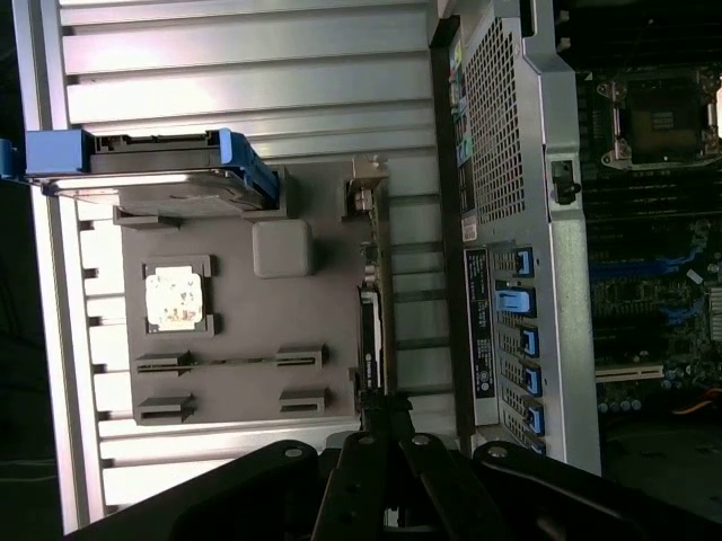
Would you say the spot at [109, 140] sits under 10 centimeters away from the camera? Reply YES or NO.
NO.
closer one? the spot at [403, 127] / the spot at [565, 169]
spot at [565, 169]
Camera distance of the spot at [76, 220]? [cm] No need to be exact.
36
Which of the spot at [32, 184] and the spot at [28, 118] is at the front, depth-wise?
spot at [32, 184]
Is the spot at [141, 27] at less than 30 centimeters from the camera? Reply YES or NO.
NO.
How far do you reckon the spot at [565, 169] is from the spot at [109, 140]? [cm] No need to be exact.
21
